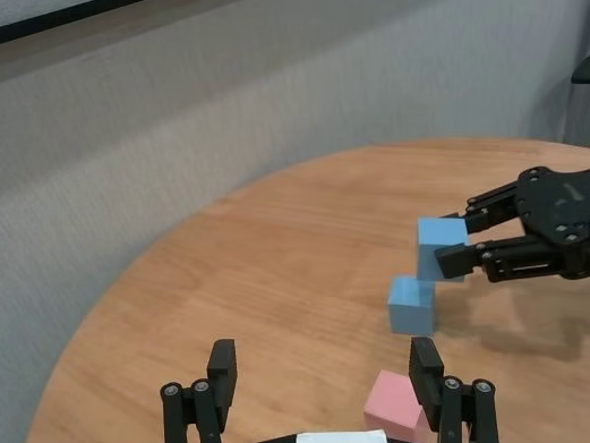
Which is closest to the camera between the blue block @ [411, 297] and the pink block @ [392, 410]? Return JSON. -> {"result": "pink block"}
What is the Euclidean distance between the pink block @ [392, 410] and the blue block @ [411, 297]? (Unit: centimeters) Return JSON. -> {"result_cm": 8.9}
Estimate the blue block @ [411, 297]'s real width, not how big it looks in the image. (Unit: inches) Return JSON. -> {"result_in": 1.2}
